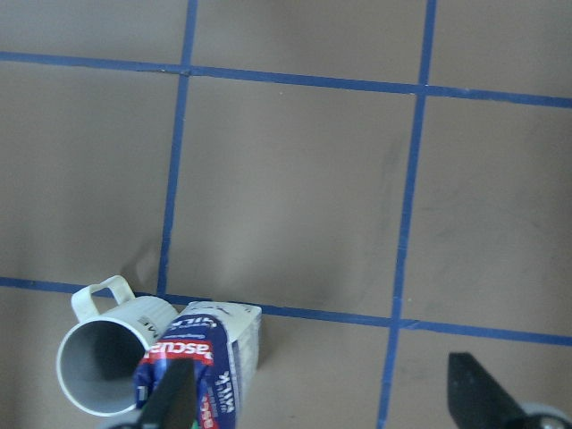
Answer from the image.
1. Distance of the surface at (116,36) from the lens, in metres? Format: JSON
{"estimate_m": 0.426}
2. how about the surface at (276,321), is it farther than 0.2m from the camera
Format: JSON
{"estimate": true}
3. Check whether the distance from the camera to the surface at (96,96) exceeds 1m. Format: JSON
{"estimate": false}
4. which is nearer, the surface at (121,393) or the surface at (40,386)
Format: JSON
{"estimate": "surface at (121,393)"}
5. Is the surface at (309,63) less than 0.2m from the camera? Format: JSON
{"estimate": false}
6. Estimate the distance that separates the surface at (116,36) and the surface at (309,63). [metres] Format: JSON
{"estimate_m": 0.202}
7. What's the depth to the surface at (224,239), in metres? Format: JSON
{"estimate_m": 0.429}
